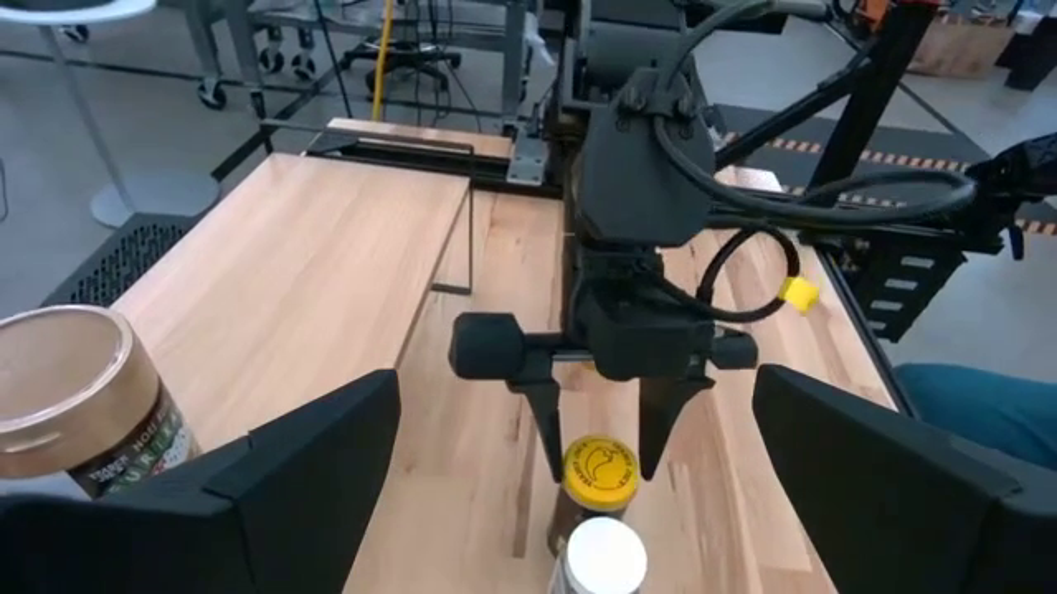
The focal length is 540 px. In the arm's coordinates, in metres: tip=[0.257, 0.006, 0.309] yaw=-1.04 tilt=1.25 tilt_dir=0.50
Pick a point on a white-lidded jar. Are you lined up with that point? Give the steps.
White-lidded jar: at (600, 568)
Spot straight below the gripper: below the image
Error right in the image ≈ 0.046 m
Error up in the image ≈ 0.064 m
Image right, in the arm's axes = (cos(yaw), sin(yaw)) = (cos(-1.04), sin(-1.04)) = (0.506, -0.862)
Image up, in the arm's axes = (-sin(yaw), cos(yaw)) = (0.862, 0.506)
Move = error right × image right + error up × image up = 0.046 × (0.506, -0.862) + 0.064 × (0.862, 0.506) = (0.078, -0.007) m
Target = tip + move = (0.257, 0.006) + (0.078, -0.007) = (0.335, -0.001) m
Distance to move = √(0.078² + (-0.007)²) = 0.078 m
Lined up (within 0.02 m)? 0.078 ≥ 0.02, so no
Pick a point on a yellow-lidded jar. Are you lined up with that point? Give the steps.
Yellow-lidded jar: at (600, 480)
Spot straight below the gripper: below the image
Error right in the image ≈ 0.051 m
Error up in the image ≈ 0.116 m
Image right, in the arm's axes = (cos(yaw), sin(yaw)) = (cos(-1.04), sin(-1.04)) = (0.506, -0.862)
Image up, in the arm's axes = (-sin(yaw), cos(yaw)) = (0.862, 0.506)
Move = error right × image right + error up × image up = 0.051 × (0.506, -0.862) + 0.116 × (0.862, 0.506) = (0.126, 0.015) m
Target = tip + move = (0.257, 0.006) + (0.126, 0.015) = (0.383, 0.021) m
Distance to move = √(0.126² + 0.015²) = 0.127 m
Lined up (within 0.02 m)? 0.127 ≥ 0.02, so no
